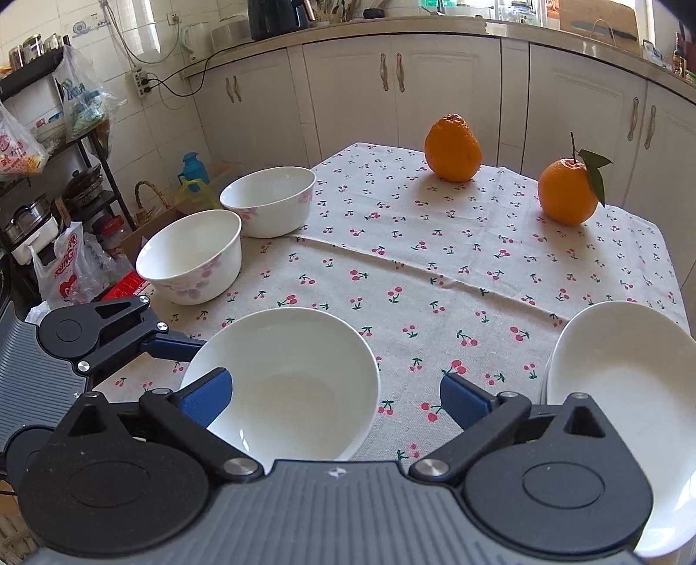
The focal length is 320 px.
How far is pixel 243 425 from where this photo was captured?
6.95 inches

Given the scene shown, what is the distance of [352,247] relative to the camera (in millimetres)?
324

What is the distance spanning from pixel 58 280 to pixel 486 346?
1.290 m

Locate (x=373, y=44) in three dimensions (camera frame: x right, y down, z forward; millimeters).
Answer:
(125, -865, 852)

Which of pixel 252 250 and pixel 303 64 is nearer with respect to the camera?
pixel 252 250

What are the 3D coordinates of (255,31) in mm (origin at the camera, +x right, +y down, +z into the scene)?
(-352, -1155, 1010)

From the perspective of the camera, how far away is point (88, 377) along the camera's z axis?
13.3 cm

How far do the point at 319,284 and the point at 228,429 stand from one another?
160mm

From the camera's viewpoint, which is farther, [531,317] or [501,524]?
[531,317]

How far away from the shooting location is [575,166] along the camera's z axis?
274 millimetres

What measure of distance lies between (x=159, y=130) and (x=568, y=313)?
1900 millimetres

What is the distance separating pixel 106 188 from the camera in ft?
3.931

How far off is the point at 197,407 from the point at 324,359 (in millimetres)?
89

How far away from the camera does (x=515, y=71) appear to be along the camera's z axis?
2.199ft

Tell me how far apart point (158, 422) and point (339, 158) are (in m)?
0.518

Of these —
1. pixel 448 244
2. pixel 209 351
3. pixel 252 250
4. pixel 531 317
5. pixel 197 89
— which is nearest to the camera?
pixel 209 351

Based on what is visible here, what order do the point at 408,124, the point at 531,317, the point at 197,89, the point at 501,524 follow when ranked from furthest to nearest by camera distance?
the point at 197,89, the point at 408,124, the point at 531,317, the point at 501,524

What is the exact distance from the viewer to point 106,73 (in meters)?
0.991

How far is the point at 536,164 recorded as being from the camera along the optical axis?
0.831 meters

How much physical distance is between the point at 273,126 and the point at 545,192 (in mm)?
1361

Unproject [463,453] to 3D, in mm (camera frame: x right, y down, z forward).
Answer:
(27, 34, 61)

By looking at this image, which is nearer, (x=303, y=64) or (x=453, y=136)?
(x=453, y=136)

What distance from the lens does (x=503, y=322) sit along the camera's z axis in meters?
0.235
